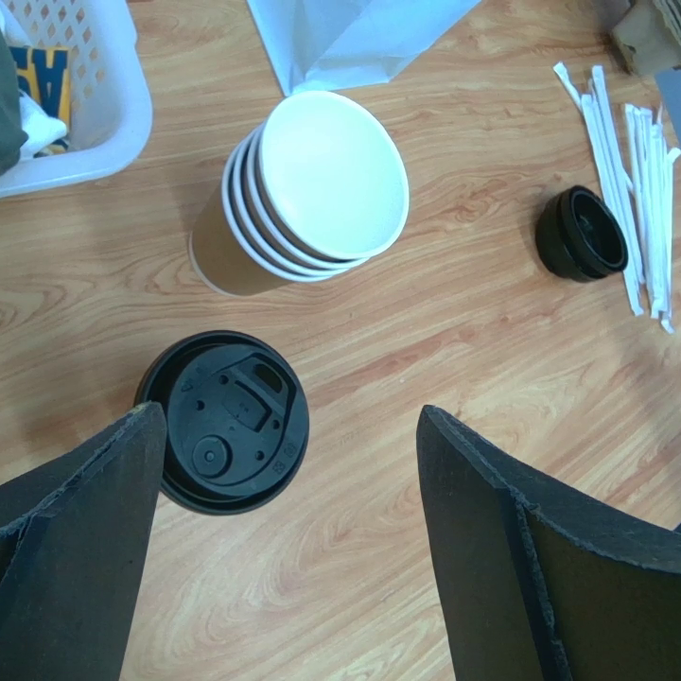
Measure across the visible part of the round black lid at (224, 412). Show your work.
Real span ~ 8.9 cm
Edges: (200, 332), (253, 509)
Apparent span = sqrt((253 - 200)**2 + (509 - 332)**2) = 185 px
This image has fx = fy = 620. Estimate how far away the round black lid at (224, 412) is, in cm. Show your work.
Depth = focal length * real span / apparent span = 620 * 8.9 / 185 = 29.8 cm
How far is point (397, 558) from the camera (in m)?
0.440
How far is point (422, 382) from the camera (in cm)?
48.0
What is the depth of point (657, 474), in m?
0.609
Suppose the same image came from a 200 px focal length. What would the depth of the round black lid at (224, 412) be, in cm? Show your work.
Depth = focal length * real span / apparent span = 200 * 8.9 / 185 = 9.6 cm
